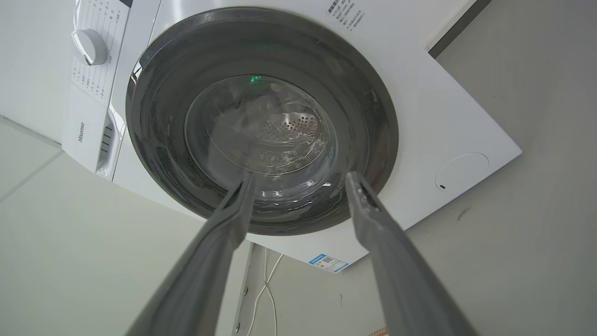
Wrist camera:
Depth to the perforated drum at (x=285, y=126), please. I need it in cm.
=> roughly 48.9 cm
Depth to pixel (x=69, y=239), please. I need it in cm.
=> roughly 100.1 cm
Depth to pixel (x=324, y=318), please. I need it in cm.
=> roughly 77.4 cm
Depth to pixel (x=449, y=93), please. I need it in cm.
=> roughly 39.6 cm
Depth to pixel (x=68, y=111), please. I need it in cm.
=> roughly 44.3 cm
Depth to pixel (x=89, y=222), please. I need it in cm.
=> roughly 108.3 cm
